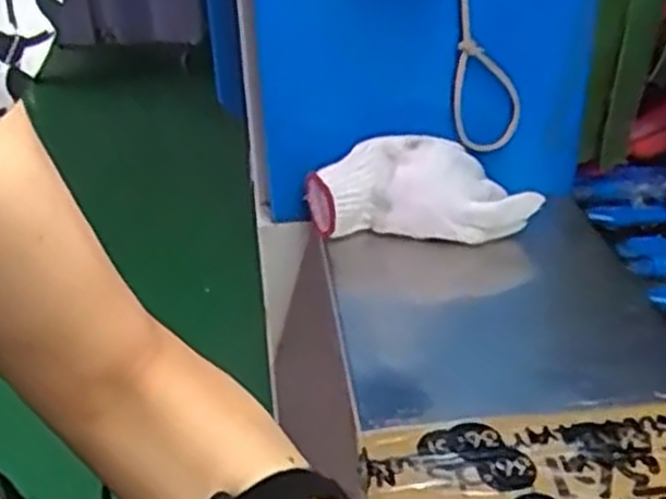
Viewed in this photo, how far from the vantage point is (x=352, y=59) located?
0.72 meters

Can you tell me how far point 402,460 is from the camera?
50.6 cm

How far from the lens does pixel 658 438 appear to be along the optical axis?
516mm

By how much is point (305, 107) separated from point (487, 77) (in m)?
0.16

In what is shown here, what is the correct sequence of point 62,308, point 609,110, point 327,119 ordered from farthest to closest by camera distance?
point 609,110, point 327,119, point 62,308

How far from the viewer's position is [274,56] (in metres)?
0.72

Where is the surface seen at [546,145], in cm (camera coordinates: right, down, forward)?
(19.6, -9.6, 78.4)

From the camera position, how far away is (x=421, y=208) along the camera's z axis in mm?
695

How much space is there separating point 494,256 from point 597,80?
0.20m

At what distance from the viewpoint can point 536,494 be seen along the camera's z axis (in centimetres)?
48.4

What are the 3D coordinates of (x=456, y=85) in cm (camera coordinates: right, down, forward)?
(10.3, -13.7, 71.0)

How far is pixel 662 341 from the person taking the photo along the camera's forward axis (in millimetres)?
619

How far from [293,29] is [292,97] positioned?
2.25 inches

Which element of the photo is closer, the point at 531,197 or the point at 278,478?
the point at 278,478

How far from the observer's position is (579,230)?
73.1cm

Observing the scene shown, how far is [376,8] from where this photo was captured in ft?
2.27

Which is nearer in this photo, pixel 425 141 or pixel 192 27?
pixel 425 141

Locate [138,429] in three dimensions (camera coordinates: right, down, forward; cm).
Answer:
(-8.8, 8.2, 38.5)

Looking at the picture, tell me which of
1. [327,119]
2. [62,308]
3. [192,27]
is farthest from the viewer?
[192,27]

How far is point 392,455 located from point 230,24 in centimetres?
45.1

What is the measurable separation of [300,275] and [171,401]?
0.41 m

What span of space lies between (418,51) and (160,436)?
43.3cm
